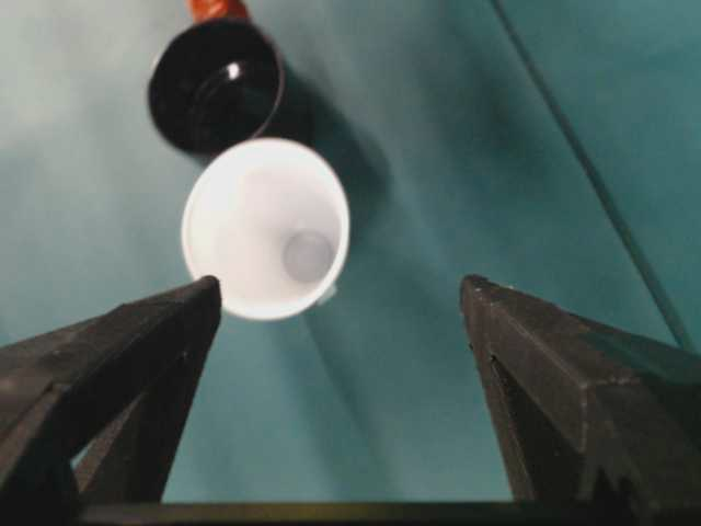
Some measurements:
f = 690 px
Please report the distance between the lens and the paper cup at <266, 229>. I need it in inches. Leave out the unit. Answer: 14.5
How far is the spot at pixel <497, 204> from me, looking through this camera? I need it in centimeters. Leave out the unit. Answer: 36.0
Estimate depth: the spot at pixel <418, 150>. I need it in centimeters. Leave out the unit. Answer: 37.3
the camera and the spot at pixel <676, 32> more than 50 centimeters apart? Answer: no
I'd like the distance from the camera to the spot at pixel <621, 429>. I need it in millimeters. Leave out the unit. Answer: 62
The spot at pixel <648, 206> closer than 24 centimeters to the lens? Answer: no
